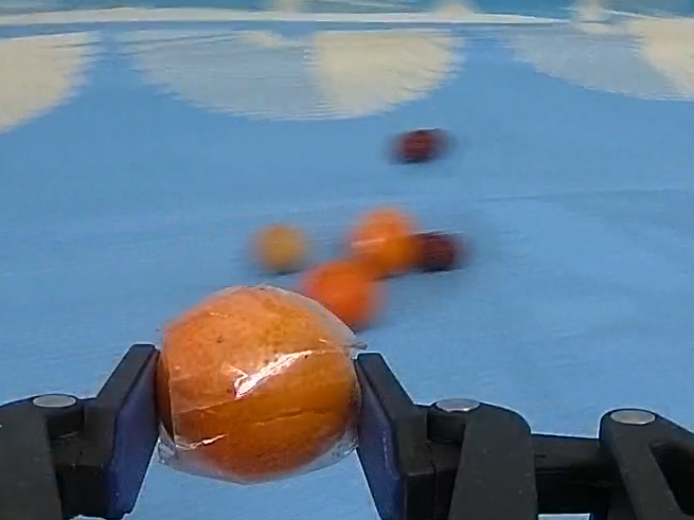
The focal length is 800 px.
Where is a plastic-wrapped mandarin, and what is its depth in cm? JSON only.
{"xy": [255, 369], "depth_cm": 12.3}
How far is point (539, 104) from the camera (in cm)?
57.8
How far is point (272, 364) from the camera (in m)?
0.123
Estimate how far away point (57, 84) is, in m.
0.602
